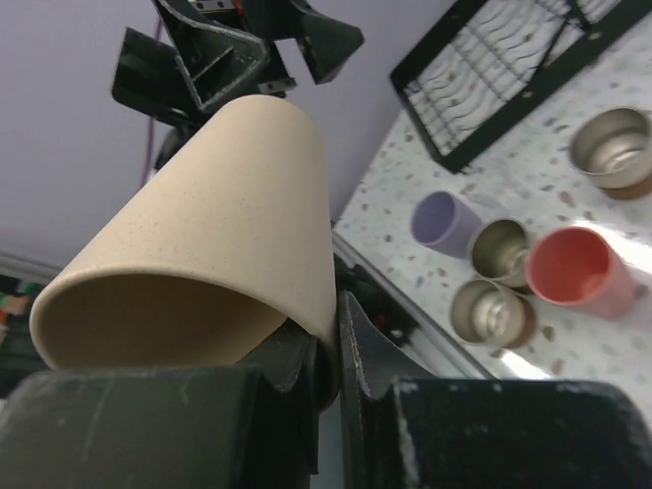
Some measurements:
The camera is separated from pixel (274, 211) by 12 centimetres.
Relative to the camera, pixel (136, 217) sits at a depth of 10 centimetres.
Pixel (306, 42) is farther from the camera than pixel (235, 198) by 24 centimetres.
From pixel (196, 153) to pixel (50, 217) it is 72 centimetres.
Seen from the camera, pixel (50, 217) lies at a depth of 69 centimetres.
